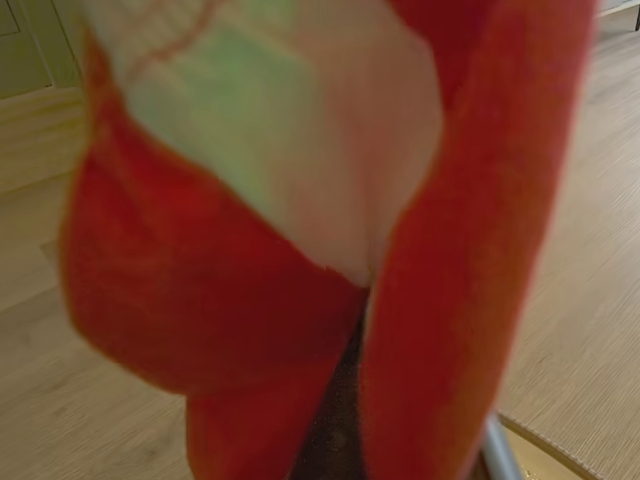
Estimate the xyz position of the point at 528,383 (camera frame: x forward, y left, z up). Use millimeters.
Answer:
(649, -297, -207)

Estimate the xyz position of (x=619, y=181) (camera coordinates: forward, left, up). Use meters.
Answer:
(1.030, -0.714, 0.138)

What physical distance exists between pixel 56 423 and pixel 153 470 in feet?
0.625

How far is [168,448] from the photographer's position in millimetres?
676

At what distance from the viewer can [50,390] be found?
0.802 m

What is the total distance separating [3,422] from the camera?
76.5 centimetres

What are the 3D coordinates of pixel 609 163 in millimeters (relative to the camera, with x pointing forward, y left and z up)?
(1101, -738, 195)

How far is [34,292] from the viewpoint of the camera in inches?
39.85

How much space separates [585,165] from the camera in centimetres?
110.5

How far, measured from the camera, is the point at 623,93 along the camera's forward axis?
145.4 centimetres

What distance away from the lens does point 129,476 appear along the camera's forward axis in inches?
25.85

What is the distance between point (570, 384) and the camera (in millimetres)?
635

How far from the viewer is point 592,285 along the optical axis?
0.777 meters
